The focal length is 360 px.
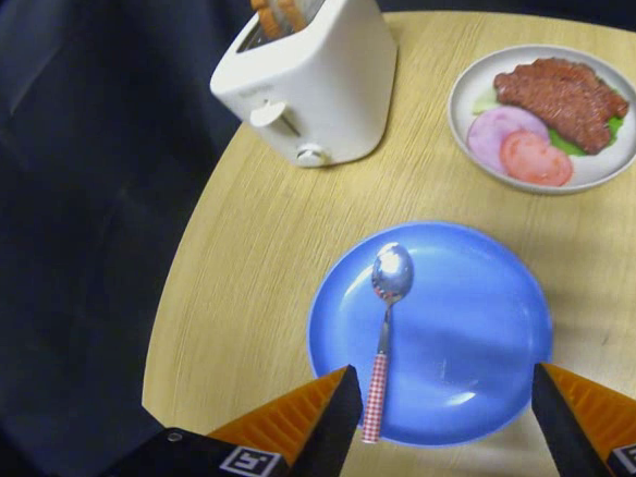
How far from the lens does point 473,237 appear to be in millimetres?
270

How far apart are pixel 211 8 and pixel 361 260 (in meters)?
0.71

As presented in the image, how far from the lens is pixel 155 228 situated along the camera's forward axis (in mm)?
762

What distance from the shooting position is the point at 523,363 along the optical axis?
228 mm

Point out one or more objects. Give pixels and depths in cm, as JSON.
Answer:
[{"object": "spoon", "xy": [384, 327], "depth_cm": 29.4}, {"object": "blue plate", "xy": [456, 335], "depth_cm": 26.9}, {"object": "white toaster", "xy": [309, 75], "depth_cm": 26.5}]

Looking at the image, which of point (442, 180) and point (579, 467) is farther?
point (442, 180)

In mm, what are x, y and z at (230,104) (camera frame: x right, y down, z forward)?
(-89, -135, 301)

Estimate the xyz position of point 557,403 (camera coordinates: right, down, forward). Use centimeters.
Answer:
(7.6, 6.9, 9.1)

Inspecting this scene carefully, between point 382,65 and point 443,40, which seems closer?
point 382,65

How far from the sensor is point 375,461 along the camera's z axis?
0.902 feet

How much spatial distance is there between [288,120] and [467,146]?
0.17 metres

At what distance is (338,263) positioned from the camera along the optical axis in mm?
316

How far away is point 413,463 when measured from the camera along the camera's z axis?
0.26m

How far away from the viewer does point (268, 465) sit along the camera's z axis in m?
0.07

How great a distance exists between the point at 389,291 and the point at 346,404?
0.18 metres

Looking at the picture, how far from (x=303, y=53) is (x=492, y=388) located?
0.34 metres

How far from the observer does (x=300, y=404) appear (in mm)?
119

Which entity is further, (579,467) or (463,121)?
(463,121)
